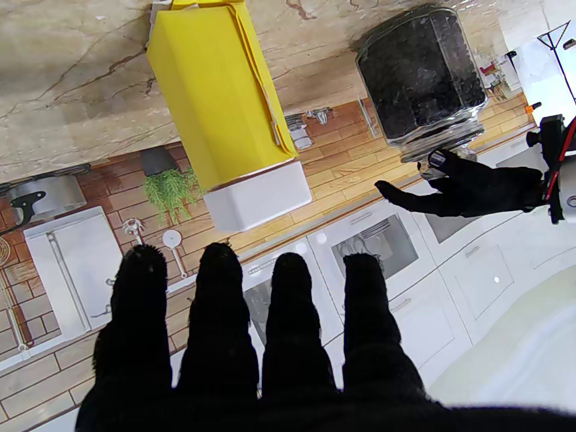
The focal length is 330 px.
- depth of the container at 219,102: 19.7 cm
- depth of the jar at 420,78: 35.2 cm
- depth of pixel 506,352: 86.7 cm
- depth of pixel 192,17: 19.0 cm
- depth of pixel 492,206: 37.0 cm
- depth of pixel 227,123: 19.9 cm
